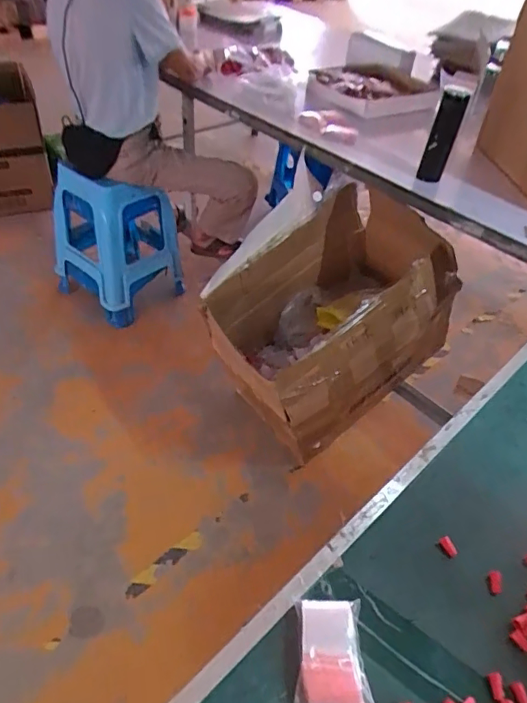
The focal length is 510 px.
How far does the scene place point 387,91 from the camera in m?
1.893

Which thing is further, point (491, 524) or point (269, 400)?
point (269, 400)

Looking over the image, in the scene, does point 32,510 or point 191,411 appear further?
point 191,411

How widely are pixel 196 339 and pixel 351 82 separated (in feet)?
3.673

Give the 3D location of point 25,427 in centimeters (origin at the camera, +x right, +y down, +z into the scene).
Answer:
(-80.2, 25.7, 172.9)

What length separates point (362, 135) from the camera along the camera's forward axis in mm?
1684

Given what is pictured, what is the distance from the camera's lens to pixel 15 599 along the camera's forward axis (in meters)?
1.244

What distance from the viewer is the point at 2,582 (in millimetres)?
1336

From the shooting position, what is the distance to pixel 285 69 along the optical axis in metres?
2.112

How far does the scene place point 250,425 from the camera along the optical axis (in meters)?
1.618

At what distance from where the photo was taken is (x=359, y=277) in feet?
5.880

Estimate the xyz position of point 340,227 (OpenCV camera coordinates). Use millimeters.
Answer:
(249, -400, 1659)

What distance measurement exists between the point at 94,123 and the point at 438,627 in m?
1.965

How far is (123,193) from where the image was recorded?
5.632 ft

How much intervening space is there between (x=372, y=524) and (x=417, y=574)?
7.6 centimetres

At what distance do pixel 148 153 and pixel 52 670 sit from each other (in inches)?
57.72

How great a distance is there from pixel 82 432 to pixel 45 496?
0.243 m

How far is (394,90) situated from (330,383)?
123.3 cm

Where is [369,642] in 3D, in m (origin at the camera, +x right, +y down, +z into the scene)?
(0.114, 0.312, 0.550)

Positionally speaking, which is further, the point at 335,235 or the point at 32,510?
the point at 335,235

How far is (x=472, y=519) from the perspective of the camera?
0.657 metres

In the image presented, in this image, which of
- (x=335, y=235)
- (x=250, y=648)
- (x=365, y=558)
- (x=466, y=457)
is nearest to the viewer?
(x=250, y=648)

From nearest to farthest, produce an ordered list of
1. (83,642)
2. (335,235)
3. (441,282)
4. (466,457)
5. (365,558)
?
1. (365,558)
2. (466,457)
3. (83,642)
4. (441,282)
5. (335,235)
